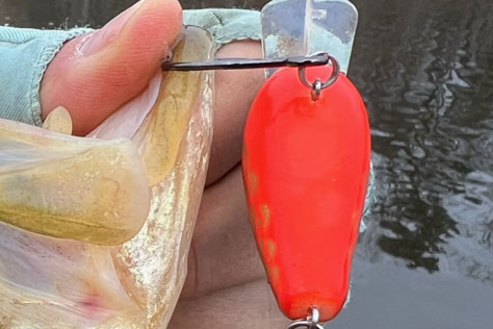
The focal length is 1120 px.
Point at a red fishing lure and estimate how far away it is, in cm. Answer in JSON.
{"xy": [306, 186], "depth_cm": 25.5}
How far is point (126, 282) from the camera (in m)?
0.255
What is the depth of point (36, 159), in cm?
24.6
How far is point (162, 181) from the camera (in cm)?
26.0
